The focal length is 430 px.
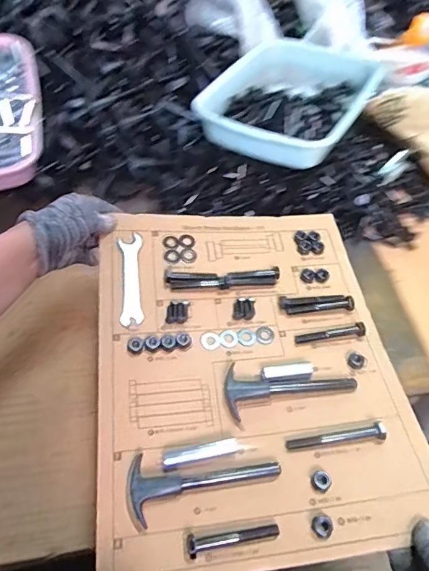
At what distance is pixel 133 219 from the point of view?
52.1 centimetres

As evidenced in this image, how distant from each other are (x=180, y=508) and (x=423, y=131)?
28.58 inches

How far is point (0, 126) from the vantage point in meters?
0.65

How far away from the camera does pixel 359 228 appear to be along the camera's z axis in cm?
70.6

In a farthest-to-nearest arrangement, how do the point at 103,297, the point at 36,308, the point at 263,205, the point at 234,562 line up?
the point at 263,205 > the point at 36,308 > the point at 103,297 > the point at 234,562

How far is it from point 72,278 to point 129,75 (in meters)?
0.41

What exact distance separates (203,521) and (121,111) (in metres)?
0.69

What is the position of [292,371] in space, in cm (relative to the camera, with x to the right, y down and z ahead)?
(8.0, 8.8, 43.6)

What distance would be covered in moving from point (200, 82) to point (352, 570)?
0.85m

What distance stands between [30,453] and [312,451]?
301 millimetres

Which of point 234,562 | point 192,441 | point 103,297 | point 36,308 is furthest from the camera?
point 36,308

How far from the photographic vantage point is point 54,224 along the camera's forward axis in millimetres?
425

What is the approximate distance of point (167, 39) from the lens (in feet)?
2.85

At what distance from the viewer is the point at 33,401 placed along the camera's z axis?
50.1cm

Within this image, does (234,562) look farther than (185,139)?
No

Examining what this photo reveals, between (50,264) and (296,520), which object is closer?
(296,520)

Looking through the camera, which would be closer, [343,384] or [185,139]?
[343,384]

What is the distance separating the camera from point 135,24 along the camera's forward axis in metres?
0.83

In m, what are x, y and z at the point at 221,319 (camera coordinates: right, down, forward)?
(0.008, 0.038, 0.468)

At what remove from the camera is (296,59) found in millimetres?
877

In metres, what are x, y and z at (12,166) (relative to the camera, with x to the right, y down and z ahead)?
(-0.305, -0.181, 0.646)

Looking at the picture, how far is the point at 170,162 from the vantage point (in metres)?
0.73

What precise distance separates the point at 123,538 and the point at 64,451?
0.15 metres
